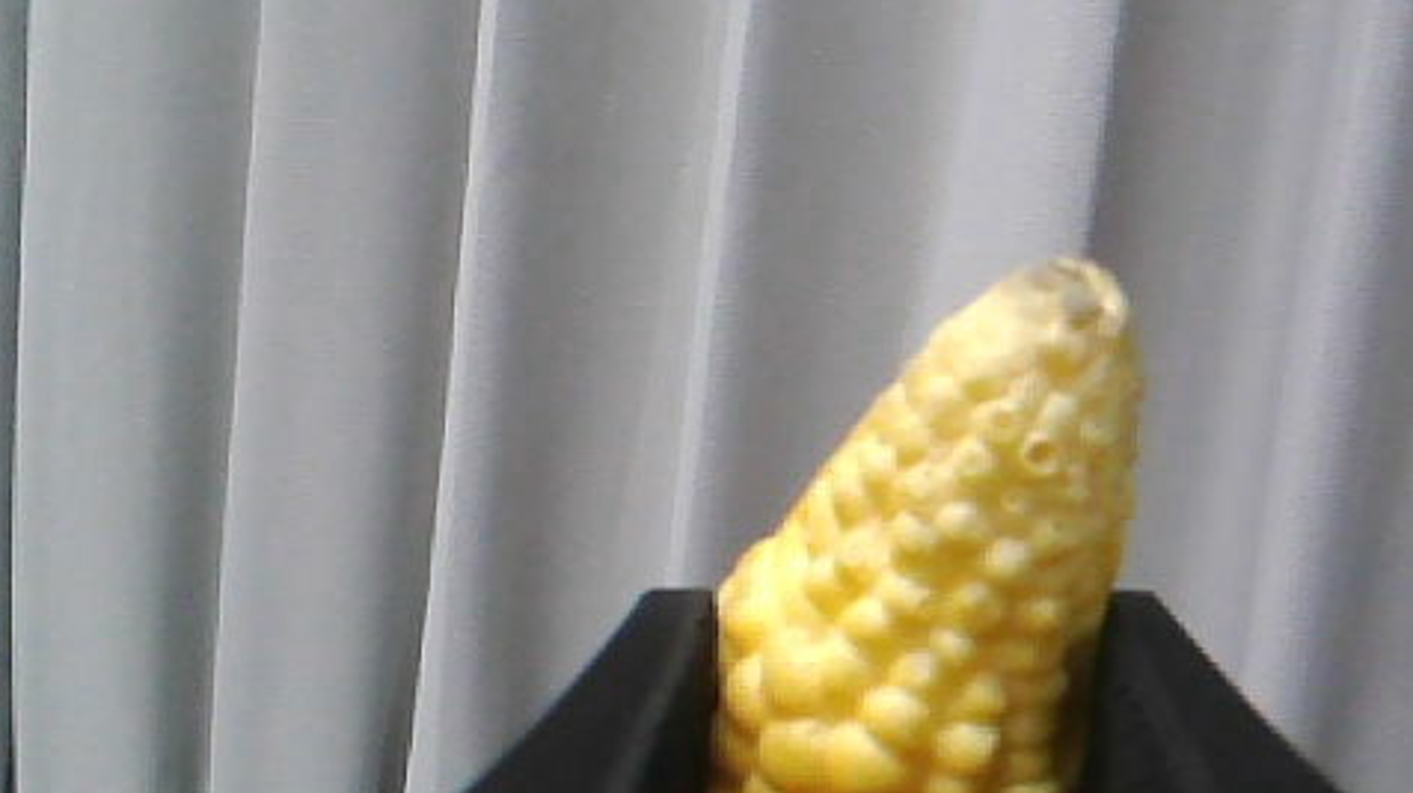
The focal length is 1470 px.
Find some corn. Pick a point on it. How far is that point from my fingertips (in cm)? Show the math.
Where the fingertips would meet: pixel (906, 706), depth ≈ 12.0 cm
Corn: pixel (909, 631), depth ≈ 9.4 cm
Ahead = object depth - fingertip depth = 9.4 - 12.0 = -2.6 cm
Right of the fingertips ≈ 0.0 cm
Down from the fingertips ≈ -1.1 cm
Straight-line distance = √(ahead² + right² + down²) = √((-2.6)² + 0.0² + (-1.1)²) = 2.8 cm
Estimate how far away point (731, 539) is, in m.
0.689
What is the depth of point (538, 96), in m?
0.697
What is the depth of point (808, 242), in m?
0.672
